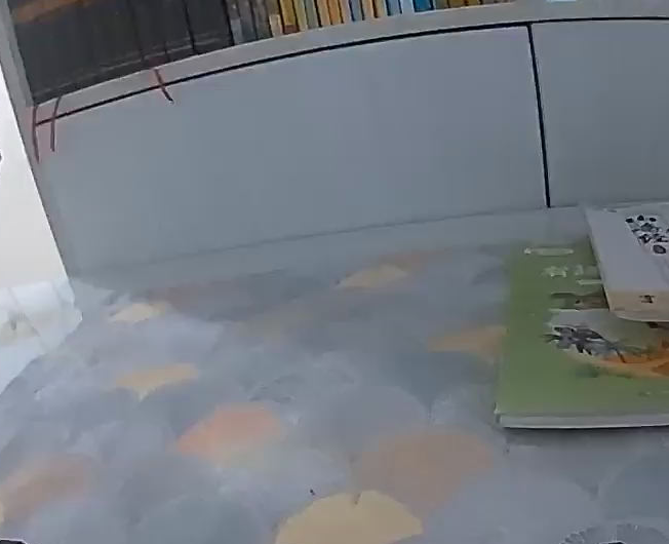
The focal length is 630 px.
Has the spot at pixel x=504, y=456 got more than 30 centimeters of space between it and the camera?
no
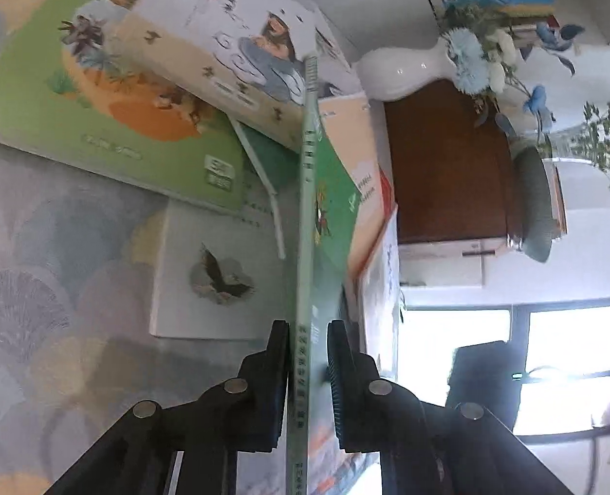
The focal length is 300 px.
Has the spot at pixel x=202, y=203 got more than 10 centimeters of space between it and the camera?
yes
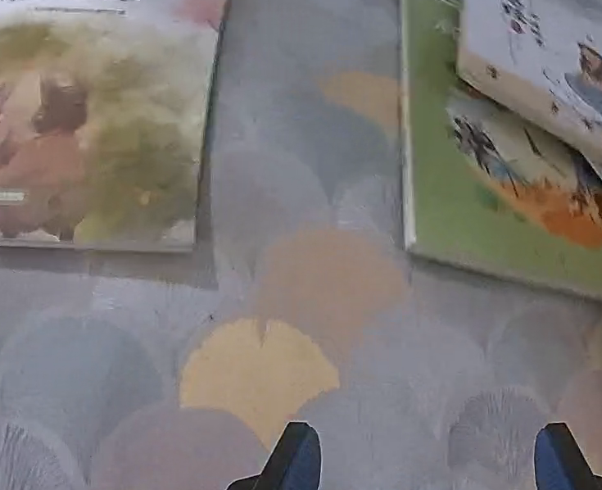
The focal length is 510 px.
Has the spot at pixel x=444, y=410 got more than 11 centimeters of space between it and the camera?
yes
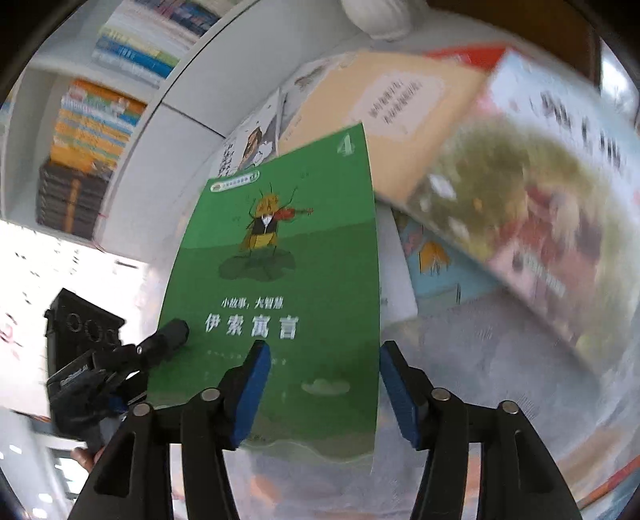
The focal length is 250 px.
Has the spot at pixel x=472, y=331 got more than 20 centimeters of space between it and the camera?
no
